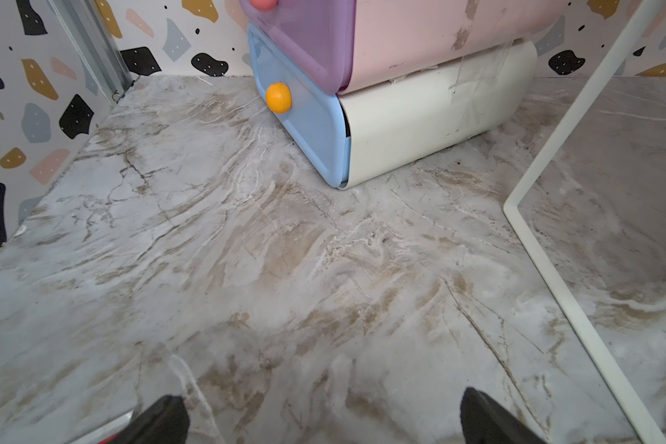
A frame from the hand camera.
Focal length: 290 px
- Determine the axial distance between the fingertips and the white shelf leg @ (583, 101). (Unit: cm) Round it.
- 12 centimeters or so.
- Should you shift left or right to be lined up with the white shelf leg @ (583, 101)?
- Pretty sure it's right.
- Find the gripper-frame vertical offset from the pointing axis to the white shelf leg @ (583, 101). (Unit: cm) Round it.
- Move the gripper 8 centimeters up.
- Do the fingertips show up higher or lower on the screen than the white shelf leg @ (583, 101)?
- The fingertips are lower in the camera image.
